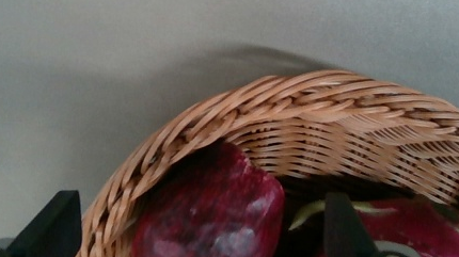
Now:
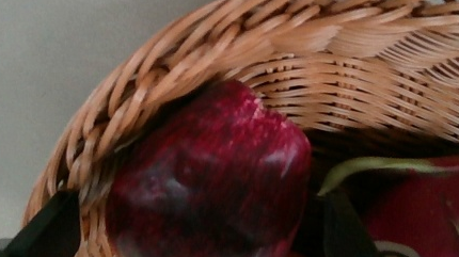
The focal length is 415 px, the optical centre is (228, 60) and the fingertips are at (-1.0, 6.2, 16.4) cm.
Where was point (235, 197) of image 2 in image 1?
[231, 231]
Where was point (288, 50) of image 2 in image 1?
[268, 118]
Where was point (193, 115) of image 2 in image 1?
[200, 170]
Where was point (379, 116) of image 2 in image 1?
[336, 166]
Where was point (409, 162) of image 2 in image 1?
[356, 204]
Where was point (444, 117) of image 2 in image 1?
[386, 167]
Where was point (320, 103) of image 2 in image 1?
[291, 156]
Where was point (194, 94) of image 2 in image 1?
[201, 152]
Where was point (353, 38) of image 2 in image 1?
[316, 115]
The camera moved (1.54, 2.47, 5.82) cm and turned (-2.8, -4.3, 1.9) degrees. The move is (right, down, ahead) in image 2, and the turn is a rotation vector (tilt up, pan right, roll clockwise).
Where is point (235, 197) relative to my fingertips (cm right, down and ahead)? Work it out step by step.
In image 1: (231, 231)
Lens distortion: small
Without the rotation = (231, 231) rotated by (2.8, 4.3, -1.9) degrees = (267, 208)
Parallax in x = 267 - 235 = 32 px
Pixels from centre = 267 - 228 = 39 px
Depth = (focal length * move right - pixels from centre * move ahead) / parallax = (415 * 1.54 - 39 * 5.82) / 32 = (639.1 - 226.98) / 32 = 412.12 / 32 = 12.9 cm
Right of the camera = (x - centre x) * depth / focal length = (235 - 228) * 12.9 / 415 = 0.2 cm
Down from the camera = (y - centre y) * depth / focal length = (197 - 60) * 12.9 / 415 = 4.3 cm
Offset = (right, down, depth) - fingertips = (0.2, 4.3, 12.9) - (-1.0, 6.2, 16.4) = (1.2, -1.9, -3.5) cm
If I closed now, would that point be between the fingertips? no
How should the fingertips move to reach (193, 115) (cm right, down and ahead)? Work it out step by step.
In image 1: (200, 170)
Lens distortion: small
Without the rotation = (200, 170) rotated by (2.8, 4.3, -1.9) degrees = (235, 149)
Parallax in x = 235 - 193 = 42 px
Pixels from centre = 235 - 228 = 7 px
Depth = (focal length * move right - pixels from centre * move ahead) / parallax = (415 * 1.54 - 7 * 5.82) / 42 = (639.1 - 40.74) / 42 = 598.36 / 42 = 14.2 cm
Right of the camera = (x - centre x) * depth / focal length = (193 - 228) * 14.2 / 415 = -1.2 cm
Down from the camera = (y - centre y) * depth / focal length = (115 - 60) * 14.2 / 415 = 1.9 cm
Offset = (right, down, depth) - fingertips = (-1.2, 1.9, 14.2) - (-1.0, 6.2, 16.4) = (-0.2, -4.3, -2.2) cm
If I closed now, would that point be between the fingertips? no
